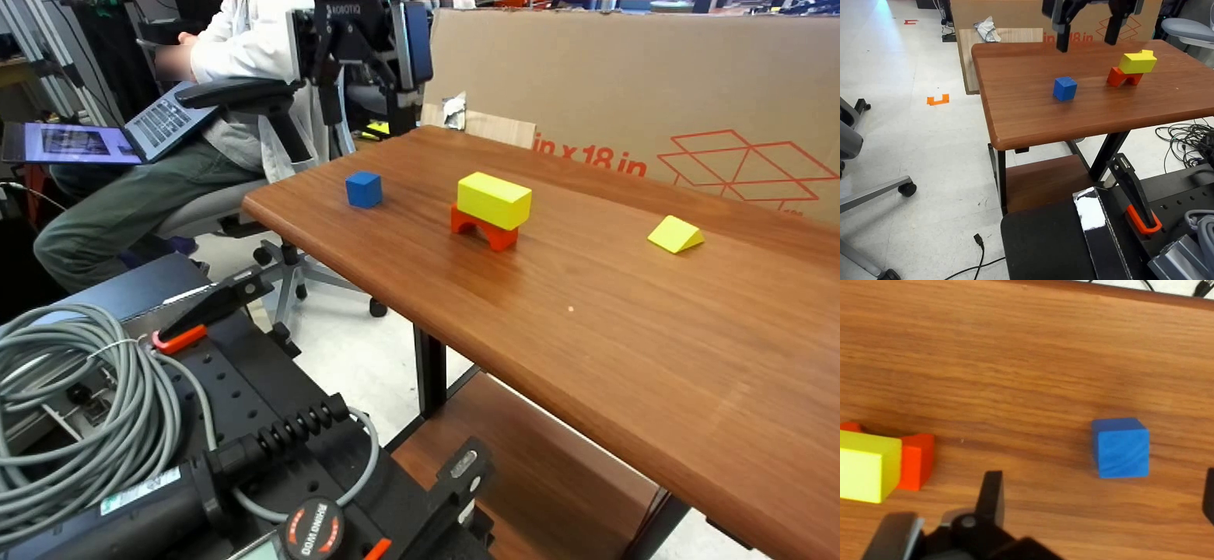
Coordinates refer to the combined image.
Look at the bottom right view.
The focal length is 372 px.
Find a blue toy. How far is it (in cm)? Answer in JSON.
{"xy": [1123, 453], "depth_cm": 22.6}
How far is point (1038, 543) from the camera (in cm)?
9.4
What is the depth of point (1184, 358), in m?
0.237
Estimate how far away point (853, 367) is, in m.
0.246
